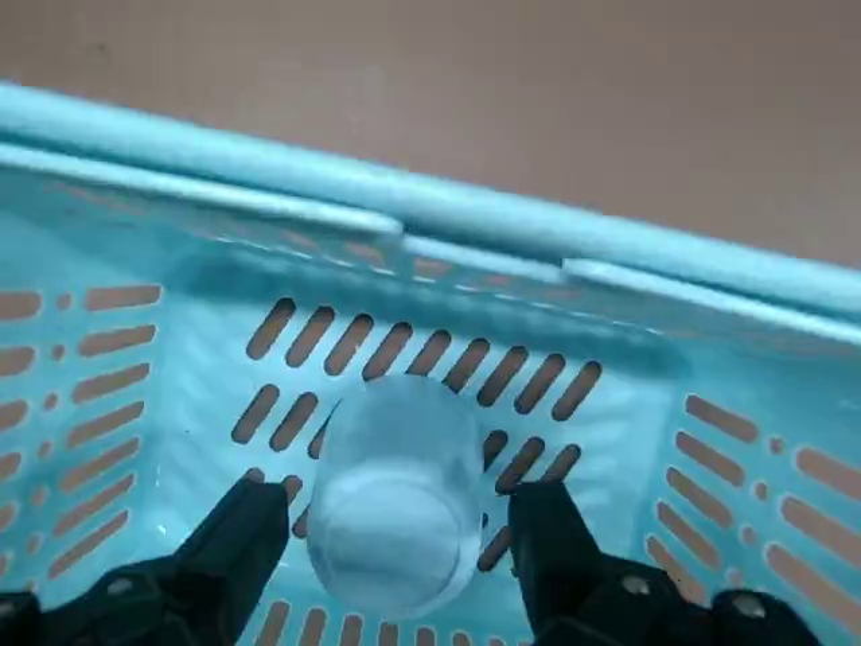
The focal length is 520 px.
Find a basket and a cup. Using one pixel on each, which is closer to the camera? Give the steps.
Basket: pixel (445, 222), depth: about 9.0 cm
Cup: pixel (396, 501), depth: about 15.8 cm
Depths: 9.0 < 15.8
Closer to the camera: basket
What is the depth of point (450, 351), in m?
0.242
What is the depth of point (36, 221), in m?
0.141
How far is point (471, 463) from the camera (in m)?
0.191
